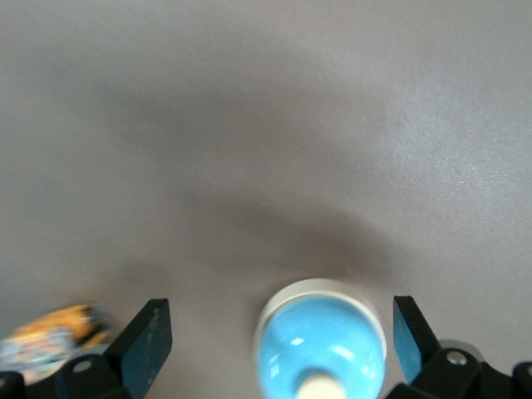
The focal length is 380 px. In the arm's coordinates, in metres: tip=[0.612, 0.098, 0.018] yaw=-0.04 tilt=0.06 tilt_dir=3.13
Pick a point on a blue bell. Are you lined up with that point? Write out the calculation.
Blue bell: pixel (322, 340)
Going straight down, the gripper lands at: (285, 288)
Gap right in the picture ≈ 0.017 m
Gap up in the picture ≈ -0.011 m
Picture right, in the arm's axes = (cos(yaw), sin(yaw)) = (cos(-0.04), sin(-0.04)) = (0.999, -0.040)
Picture up, in the arm's axes = (-sin(yaw), cos(yaw)) = (0.040, 0.999)
Move = gap right × picture right + gap up × picture up = 0.017 × (0.999, -0.040) + (-0.011) × (0.040, 0.999) = (0.017, -0.012) m
New position = tip + move = (0.612, 0.098) + (0.017, -0.012) = (0.629, 0.086) m
Length of the move = √(0.017² + (-0.012)²) = 0.021 m
Lined up (within 0.02 m)? 0.021 ≥ 0.02, so no
